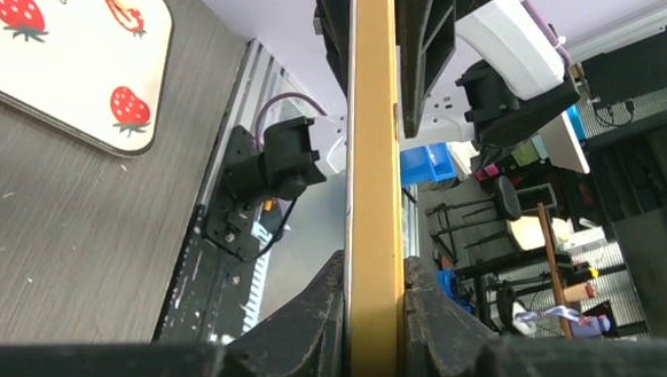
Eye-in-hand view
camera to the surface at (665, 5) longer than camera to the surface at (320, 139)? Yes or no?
yes
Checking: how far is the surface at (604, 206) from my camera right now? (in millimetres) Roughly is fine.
3949 mm
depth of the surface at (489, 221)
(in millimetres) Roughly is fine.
3963 mm
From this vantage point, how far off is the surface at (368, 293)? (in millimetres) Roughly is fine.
101 mm
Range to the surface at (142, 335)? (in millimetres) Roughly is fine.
512 mm
